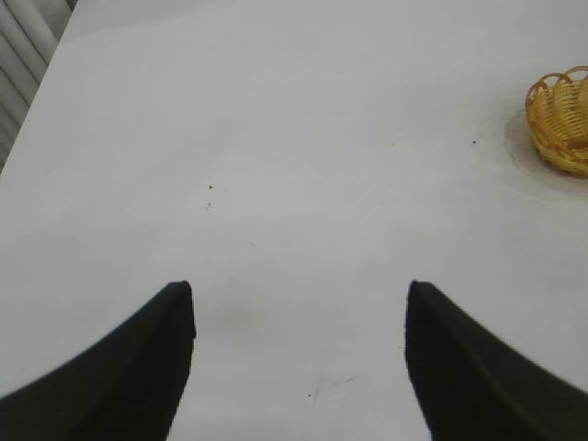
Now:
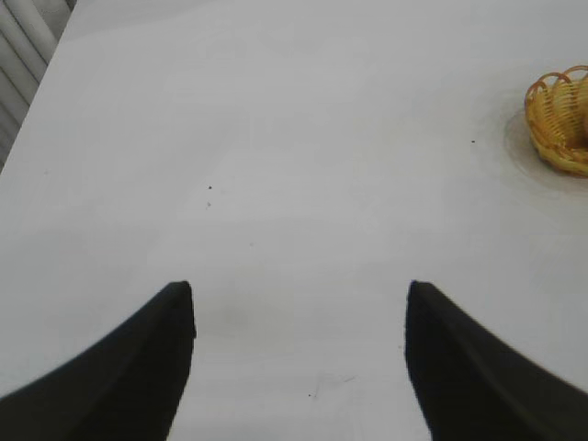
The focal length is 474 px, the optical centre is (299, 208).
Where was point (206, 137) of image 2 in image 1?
[206, 137]
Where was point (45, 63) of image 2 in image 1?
[45, 63]
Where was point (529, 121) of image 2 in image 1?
[530, 122]
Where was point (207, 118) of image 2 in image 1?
[207, 118]
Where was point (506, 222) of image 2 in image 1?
[507, 223]
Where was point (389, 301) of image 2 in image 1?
[389, 302]
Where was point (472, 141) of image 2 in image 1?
[473, 142]
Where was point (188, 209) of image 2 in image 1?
[188, 209]
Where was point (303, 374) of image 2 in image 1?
[303, 374]
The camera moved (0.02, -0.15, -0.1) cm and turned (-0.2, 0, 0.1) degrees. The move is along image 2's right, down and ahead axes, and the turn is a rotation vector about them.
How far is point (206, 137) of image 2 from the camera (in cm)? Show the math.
In image 1: (206, 137)
Lens distortion: small
Corrected for the turn = (206, 137) rotated by (0.2, 0, -0.1) degrees = (206, 135)
Disparity in y = 135 - 137 = -2 px, too small to triangulate
Depth ≈ 47.4 cm
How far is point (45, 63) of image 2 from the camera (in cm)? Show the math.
In image 1: (45, 63)
Lens distortion: small
Corrected for the turn = (45, 63) rotated by (0.2, 0, -0.1) degrees = (44, 62)
Disparity in x = 44 - 45 = -1 px, too small to triangulate
Depth ≈ 61.7 cm
